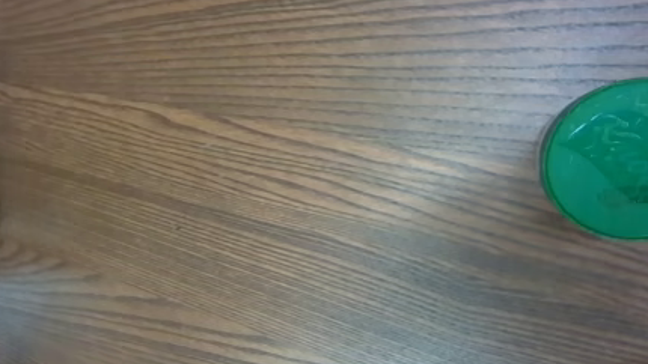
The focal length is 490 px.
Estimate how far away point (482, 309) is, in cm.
30.9
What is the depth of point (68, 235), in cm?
47.4
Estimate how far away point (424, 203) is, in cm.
31.6
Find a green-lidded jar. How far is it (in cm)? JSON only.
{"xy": [644, 148], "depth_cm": 19.2}
